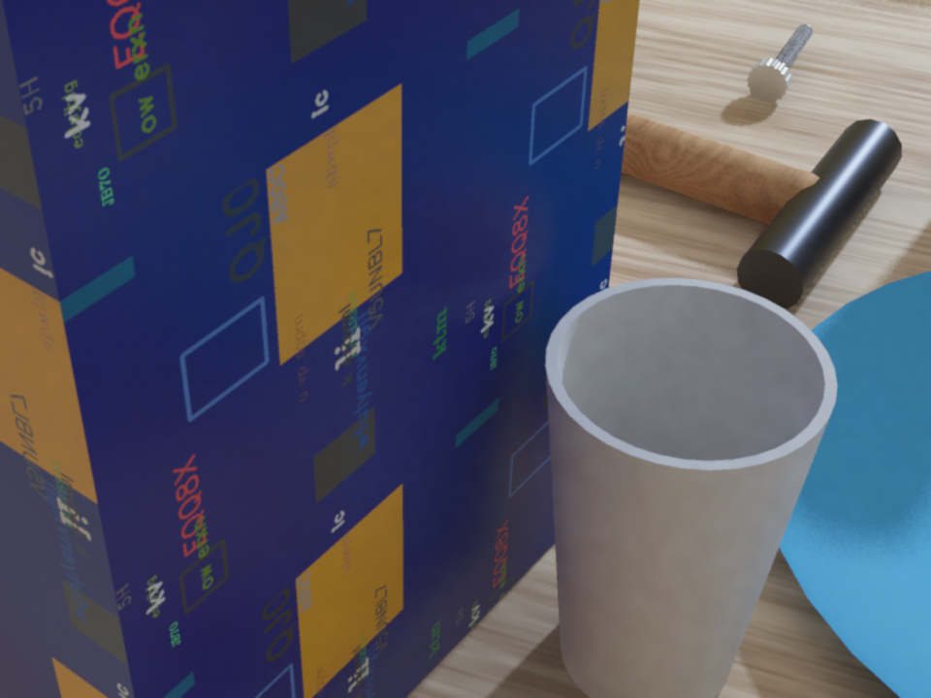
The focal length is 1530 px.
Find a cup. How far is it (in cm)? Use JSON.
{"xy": [663, 521], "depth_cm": 37.6}
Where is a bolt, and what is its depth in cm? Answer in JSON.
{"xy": [776, 73], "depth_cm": 69.1}
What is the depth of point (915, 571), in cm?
47.7
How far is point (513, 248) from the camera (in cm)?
38.2
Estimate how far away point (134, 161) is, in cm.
25.6
